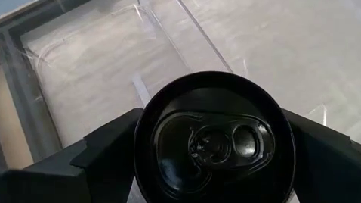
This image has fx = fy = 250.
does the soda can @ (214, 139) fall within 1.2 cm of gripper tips No.
